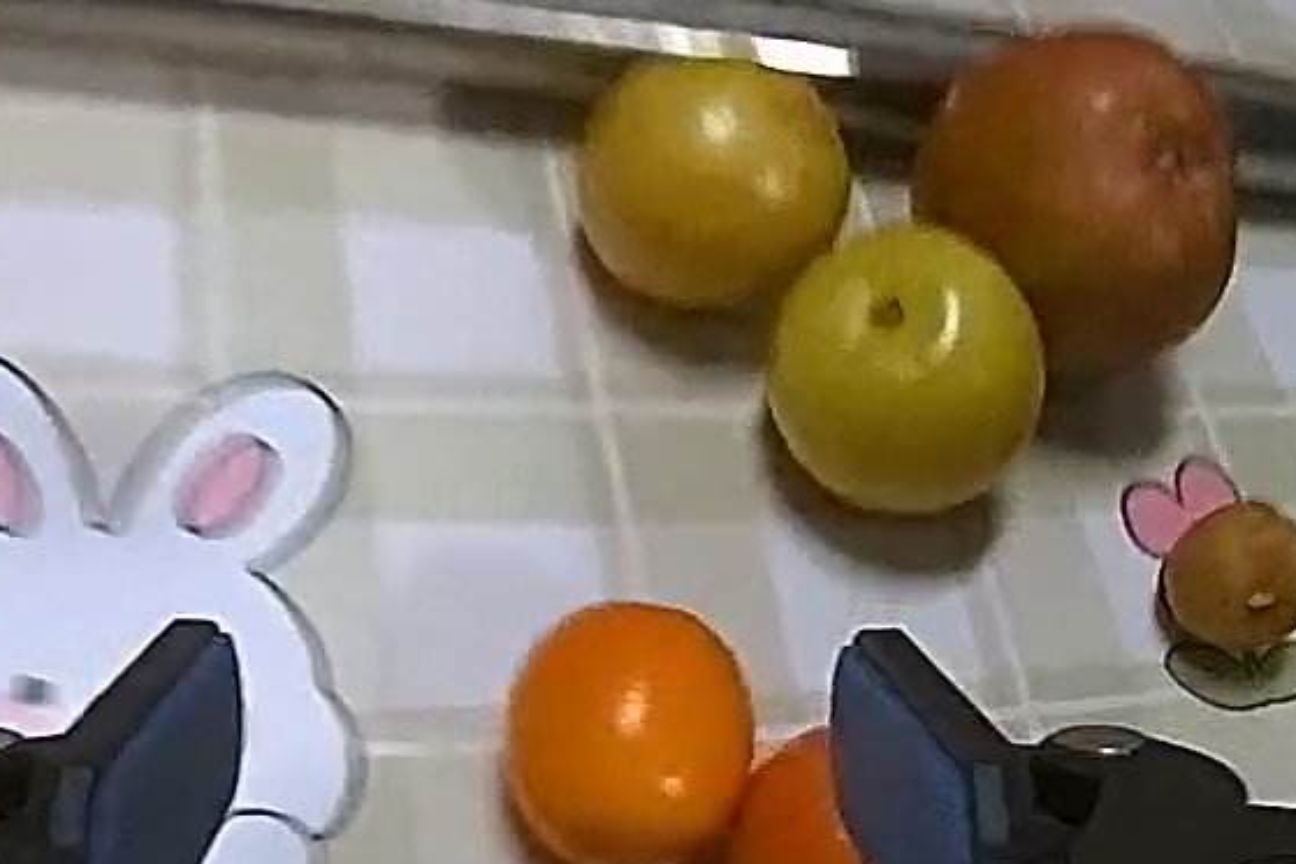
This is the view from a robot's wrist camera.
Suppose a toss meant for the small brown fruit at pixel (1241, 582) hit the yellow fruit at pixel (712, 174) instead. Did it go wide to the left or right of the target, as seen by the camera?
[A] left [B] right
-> A
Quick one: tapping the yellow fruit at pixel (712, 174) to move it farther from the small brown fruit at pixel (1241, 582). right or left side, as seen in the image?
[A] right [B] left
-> A
